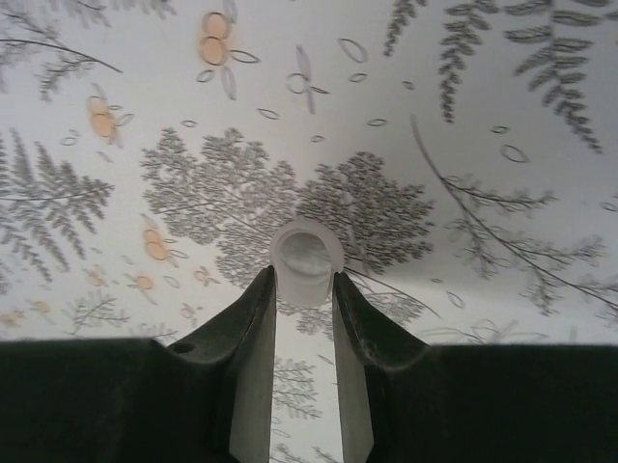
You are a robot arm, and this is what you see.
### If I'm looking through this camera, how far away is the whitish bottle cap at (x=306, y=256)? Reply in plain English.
Looks like 15.6cm.

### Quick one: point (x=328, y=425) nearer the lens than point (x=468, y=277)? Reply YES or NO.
NO.

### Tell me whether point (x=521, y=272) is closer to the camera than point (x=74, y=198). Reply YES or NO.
YES.

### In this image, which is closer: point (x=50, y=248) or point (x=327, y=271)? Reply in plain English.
Point (x=327, y=271), it seems.

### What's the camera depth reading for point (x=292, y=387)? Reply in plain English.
It's about 19.9cm away.

